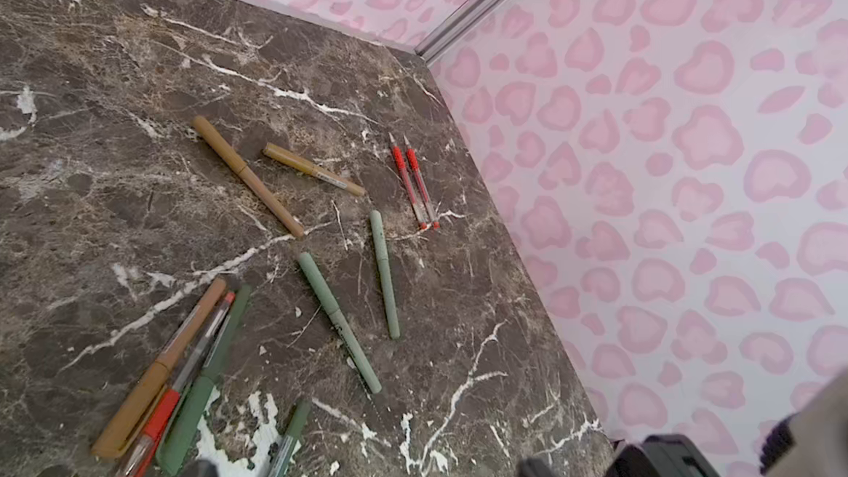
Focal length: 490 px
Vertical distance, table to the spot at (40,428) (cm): 0.0
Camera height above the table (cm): 32.5
